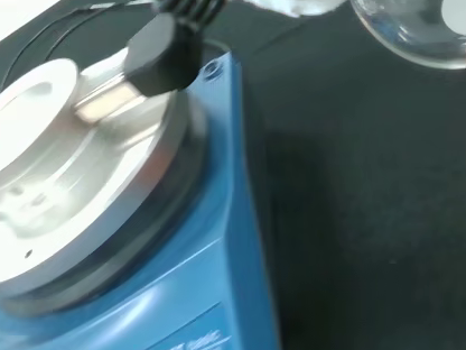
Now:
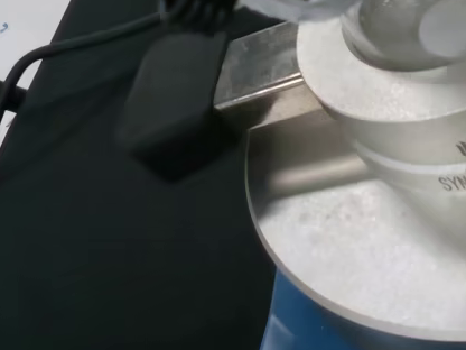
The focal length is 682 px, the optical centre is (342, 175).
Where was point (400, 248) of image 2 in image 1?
[0, 247]
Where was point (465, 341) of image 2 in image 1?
[14, 275]
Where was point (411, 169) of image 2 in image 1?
[1, 207]
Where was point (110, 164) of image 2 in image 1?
out of view
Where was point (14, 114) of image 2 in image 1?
out of view
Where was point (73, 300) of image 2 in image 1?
out of view
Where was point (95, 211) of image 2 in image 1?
out of view
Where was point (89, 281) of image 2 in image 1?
out of view
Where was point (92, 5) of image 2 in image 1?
out of view
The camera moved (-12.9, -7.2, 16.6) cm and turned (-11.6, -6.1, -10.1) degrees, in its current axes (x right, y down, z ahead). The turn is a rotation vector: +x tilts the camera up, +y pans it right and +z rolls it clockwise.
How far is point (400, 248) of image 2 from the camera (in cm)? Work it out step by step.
Match in image 1: (0, 247)
Lens distortion: too large to triangulate
Depth ≈ 15.2 cm
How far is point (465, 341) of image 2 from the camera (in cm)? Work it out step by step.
Match in image 1: (14, 275)
Lens distortion: small
Without the rotation = (14, 275) rotated by (11.6, 6.1, 10.1) degrees = (100, 85)
Shift in x = 100 − 465 = -365 px
Pixels from centre = 100 − 342 = -242 px
Depth = (focal length × move right − pixels from centre × move ahead) ÷ shift = (682 × (-12.9) − (-242) × 16.6) ÷ (-365) = (-8797.8 − (-4017.2)) ÷ (-365) = -4780.6 ÷ (-365) = 13.1 cm
